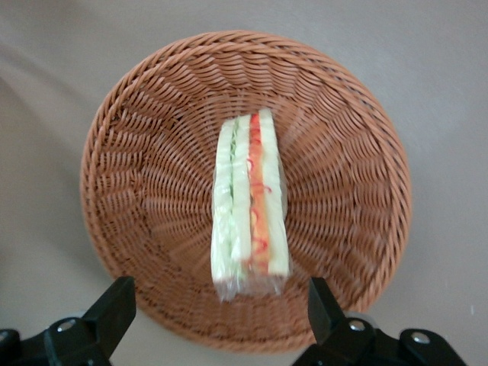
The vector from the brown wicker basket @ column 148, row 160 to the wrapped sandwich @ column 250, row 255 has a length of 17.7 cm.
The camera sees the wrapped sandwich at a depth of 18.4 cm.
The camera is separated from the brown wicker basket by 30.8 cm.
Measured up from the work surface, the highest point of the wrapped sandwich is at 13.5 cm.
